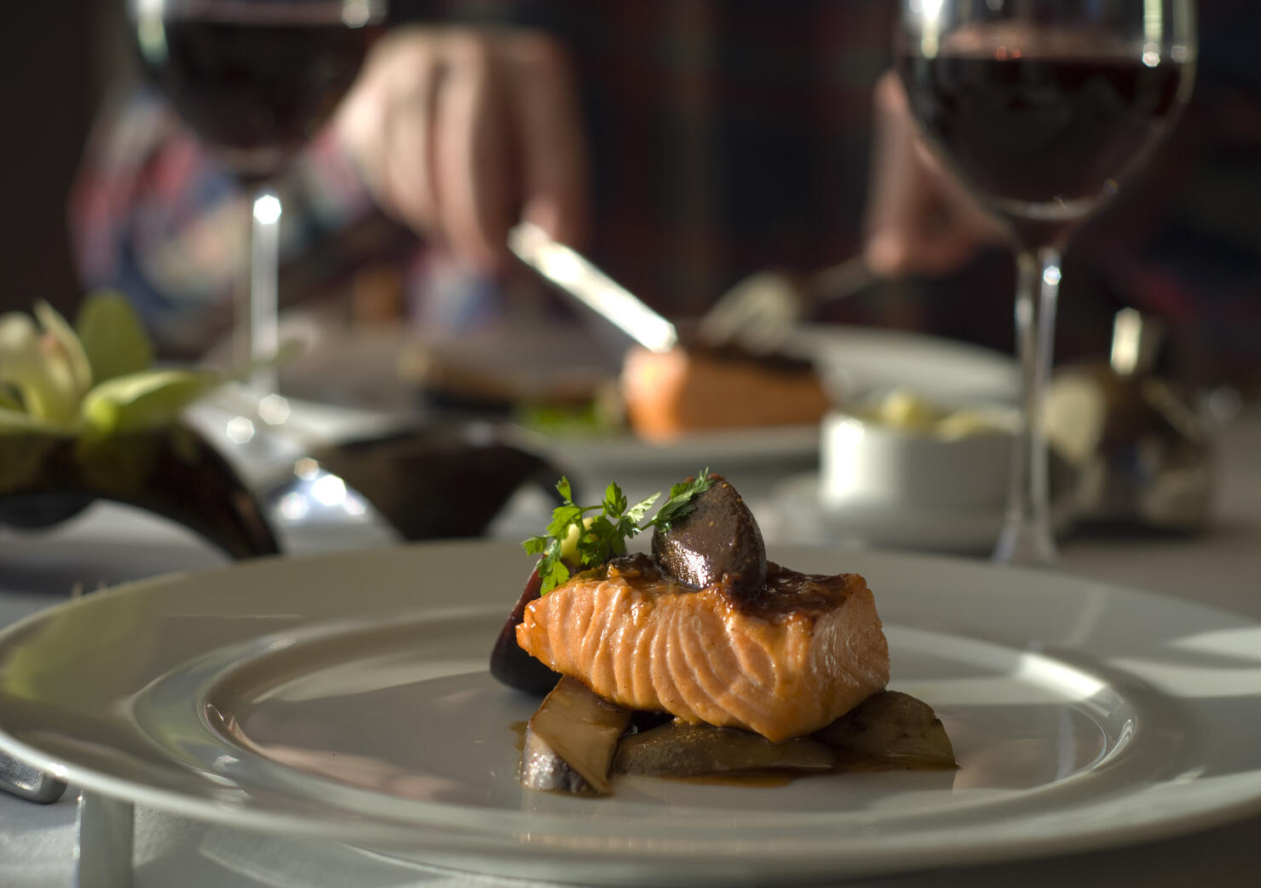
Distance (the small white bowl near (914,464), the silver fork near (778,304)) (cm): 37.0
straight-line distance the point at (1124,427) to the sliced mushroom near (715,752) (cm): 28.8
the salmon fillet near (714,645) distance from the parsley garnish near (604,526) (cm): 5.4
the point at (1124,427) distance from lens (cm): 73.5
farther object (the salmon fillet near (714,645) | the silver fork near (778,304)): silver fork
